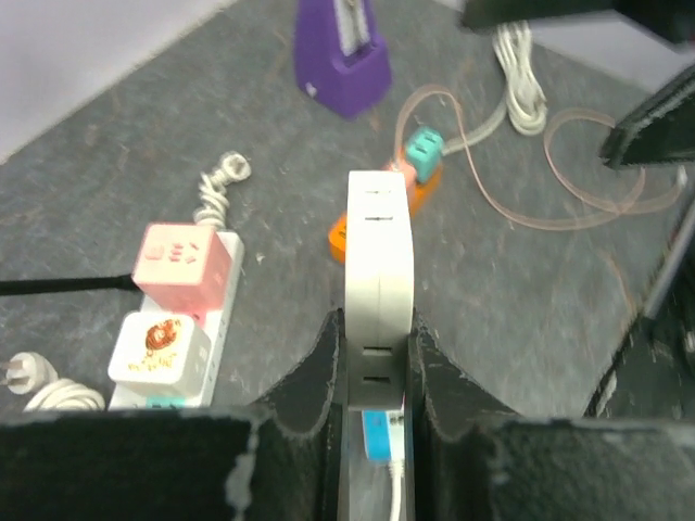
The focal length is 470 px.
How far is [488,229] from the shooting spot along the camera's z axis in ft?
1.676

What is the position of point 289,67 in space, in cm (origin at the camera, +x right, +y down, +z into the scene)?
(-7.9, -26.7, 66.1)

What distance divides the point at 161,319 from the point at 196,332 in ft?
0.094

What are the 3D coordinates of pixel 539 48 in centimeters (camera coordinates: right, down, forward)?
(27.6, -30.5, 65.2)

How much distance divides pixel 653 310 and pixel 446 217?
23.3 cm

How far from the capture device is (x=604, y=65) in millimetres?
628

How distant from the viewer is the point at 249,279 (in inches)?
19.80

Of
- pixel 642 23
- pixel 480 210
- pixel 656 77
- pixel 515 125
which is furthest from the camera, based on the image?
pixel 656 77

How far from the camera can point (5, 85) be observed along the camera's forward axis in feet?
1.946

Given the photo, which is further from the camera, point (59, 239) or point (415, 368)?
point (59, 239)

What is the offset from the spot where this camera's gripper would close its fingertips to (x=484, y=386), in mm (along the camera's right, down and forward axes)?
(118, 99, 280)

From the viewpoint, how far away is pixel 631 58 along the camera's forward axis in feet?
2.076

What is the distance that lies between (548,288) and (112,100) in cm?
59.9

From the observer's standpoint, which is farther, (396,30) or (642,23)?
(396,30)

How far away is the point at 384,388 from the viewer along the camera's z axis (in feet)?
0.406

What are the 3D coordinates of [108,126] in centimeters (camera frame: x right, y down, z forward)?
(-30.3, -17.1, 62.5)

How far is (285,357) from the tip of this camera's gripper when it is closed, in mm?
326

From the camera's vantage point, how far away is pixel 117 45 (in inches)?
26.38

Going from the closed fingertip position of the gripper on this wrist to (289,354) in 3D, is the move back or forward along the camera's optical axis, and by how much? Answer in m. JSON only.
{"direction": "forward", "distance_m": 0.311}

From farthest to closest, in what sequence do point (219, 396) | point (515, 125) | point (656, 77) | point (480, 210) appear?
point (656, 77), point (515, 125), point (480, 210), point (219, 396)

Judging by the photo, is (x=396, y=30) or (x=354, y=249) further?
(x=396, y=30)

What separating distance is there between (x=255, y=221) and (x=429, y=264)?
199 millimetres

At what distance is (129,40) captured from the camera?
679 millimetres

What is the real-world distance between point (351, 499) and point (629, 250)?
0.382 metres

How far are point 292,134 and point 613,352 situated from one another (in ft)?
1.447

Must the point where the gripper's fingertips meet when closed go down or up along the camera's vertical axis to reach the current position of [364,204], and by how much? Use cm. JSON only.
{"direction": "up", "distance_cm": 3.4}

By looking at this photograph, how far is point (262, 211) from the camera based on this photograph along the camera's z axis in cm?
54.4
